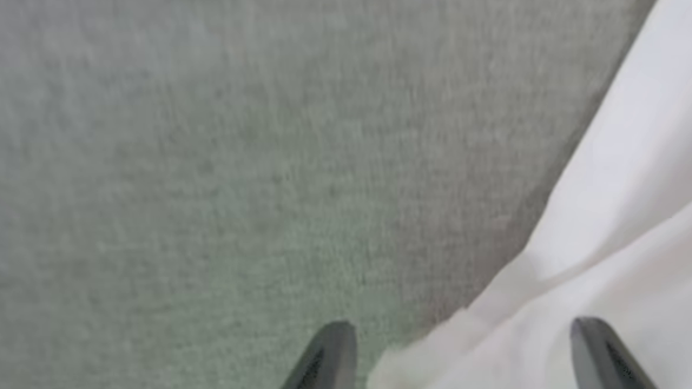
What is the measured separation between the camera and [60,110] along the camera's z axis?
0.13 m

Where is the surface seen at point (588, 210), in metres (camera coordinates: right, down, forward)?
(0.051, 0.003, 0.115)

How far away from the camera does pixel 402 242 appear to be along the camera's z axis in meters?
0.12

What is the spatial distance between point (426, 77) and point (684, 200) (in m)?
0.06

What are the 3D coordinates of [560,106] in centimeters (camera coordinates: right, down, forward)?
(4.3, -1.8, 11.4)

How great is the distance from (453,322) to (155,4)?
3.40 inches

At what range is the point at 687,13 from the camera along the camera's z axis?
0.11 metres

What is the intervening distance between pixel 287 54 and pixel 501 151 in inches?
1.83

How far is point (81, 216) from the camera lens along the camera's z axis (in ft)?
0.43

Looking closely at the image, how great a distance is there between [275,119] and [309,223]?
22mm

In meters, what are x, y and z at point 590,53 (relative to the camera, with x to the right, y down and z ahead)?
(0.049, -0.029, 0.112)

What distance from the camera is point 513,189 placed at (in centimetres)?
11.8

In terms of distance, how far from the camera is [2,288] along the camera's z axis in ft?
0.44

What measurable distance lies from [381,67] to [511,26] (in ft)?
0.09

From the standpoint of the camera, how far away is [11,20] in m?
0.13

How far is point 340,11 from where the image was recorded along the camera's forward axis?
0.12 m

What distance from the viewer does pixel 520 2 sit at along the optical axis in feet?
0.37

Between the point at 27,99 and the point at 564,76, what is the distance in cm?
10.6
